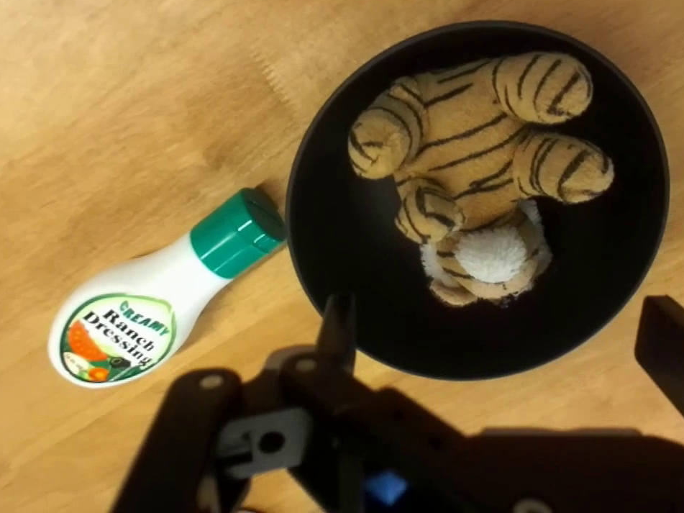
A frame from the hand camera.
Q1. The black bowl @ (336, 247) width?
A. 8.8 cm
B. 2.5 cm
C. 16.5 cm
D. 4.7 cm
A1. C

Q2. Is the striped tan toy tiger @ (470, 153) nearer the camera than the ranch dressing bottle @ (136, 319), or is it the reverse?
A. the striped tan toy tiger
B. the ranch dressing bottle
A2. A

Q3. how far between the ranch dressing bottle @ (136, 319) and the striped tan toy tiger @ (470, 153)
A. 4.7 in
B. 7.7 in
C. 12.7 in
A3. B

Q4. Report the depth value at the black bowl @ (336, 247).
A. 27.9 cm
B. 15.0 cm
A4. A

